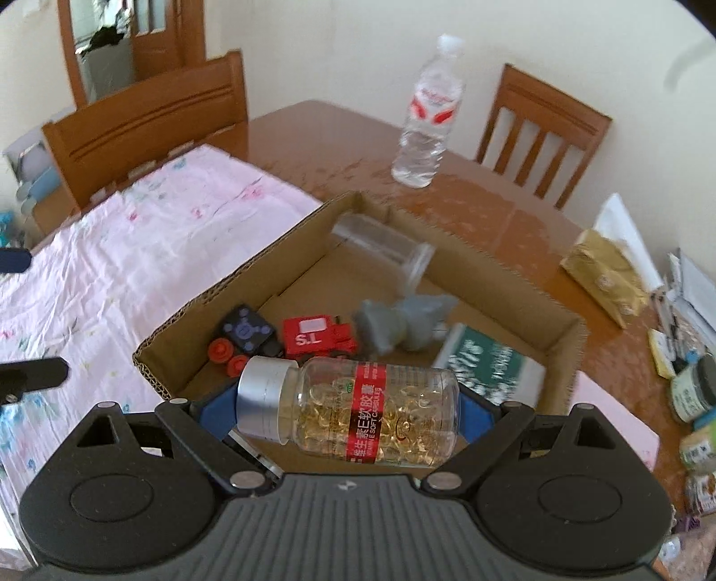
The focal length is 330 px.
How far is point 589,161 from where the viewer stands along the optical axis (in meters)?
0.785

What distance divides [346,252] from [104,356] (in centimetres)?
25.6

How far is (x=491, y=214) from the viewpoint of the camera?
17.18 inches

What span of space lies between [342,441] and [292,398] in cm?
2.4

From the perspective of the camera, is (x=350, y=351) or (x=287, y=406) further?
(x=350, y=351)

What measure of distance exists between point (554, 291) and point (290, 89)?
1.543 meters

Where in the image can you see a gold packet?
(604, 273)

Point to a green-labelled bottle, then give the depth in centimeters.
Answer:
[488,362], 22.8 centimeters

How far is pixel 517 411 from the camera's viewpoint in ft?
0.272

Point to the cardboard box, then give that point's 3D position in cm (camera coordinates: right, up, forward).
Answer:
[233, 286], at (-8.4, 1.5, 23.5)

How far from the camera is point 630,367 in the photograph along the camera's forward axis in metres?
0.307

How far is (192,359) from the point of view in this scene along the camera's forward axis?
0.760ft

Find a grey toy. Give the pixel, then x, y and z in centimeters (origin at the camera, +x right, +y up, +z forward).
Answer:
(403, 322), at (4.1, -1.1, 24.4)

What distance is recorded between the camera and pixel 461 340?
9.43 inches

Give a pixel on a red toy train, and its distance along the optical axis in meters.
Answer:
[318,338], 0.236 meters

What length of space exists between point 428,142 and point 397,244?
0.657 feet

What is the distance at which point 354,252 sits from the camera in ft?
1.013

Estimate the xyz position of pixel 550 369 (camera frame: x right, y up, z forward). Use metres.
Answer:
(0.183, -0.057, 0.258)

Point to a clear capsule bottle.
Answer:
[381, 416]

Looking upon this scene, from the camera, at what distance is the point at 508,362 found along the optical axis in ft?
0.751

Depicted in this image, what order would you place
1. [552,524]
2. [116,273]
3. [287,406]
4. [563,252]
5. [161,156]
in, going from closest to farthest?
[552,524]
[287,406]
[116,273]
[563,252]
[161,156]

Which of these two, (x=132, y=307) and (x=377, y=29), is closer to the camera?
(x=132, y=307)

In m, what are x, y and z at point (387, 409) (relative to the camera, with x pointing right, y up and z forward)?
(0.014, -0.037, 0.115)
